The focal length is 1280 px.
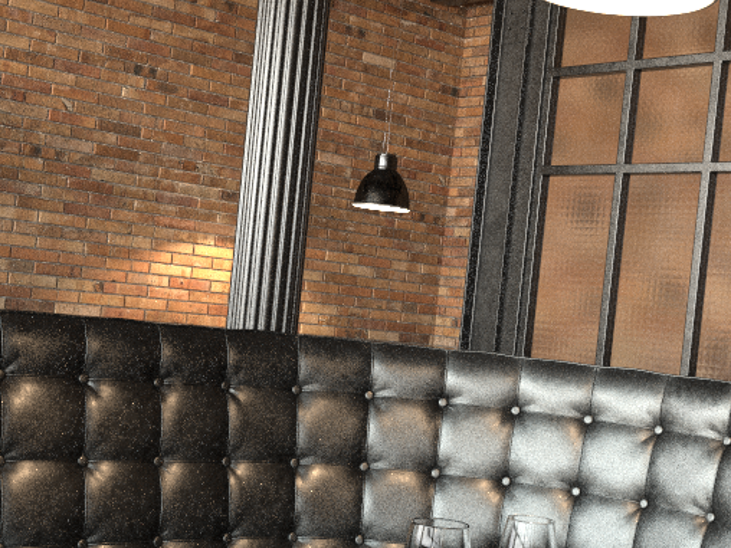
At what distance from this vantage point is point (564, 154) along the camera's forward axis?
12.7 ft

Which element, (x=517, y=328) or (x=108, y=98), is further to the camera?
(x=108, y=98)

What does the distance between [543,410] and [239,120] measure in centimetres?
545

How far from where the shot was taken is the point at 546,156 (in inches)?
155

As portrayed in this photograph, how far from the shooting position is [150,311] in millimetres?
7864

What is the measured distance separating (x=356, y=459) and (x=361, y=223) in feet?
19.2

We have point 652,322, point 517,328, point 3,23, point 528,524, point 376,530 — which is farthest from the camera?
point 3,23

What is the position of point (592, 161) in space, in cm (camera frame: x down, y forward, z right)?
(-33, 379, 68)

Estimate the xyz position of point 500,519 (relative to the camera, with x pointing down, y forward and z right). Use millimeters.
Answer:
(587, 3006, 320)

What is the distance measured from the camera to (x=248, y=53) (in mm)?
8236

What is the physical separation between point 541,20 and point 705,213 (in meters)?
0.91

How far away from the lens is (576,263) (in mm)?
3796

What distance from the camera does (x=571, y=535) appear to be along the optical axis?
2933 millimetres

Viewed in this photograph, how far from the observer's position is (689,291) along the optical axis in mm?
3432

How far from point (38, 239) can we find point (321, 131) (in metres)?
2.09

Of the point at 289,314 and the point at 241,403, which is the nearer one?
the point at 241,403

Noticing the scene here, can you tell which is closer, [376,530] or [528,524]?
[528,524]

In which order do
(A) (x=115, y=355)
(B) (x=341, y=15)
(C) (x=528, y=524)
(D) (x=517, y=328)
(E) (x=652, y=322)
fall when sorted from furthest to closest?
(B) (x=341, y=15)
(D) (x=517, y=328)
(E) (x=652, y=322)
(A) (x=115, y=355)
(C) (x=528, y=524)

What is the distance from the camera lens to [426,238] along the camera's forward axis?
920 centimetres

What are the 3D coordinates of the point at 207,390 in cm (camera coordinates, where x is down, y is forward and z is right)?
(27, 293, -36)

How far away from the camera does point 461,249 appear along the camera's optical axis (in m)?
9.14

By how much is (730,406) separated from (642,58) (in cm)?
128

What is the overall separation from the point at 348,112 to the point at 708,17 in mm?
5362
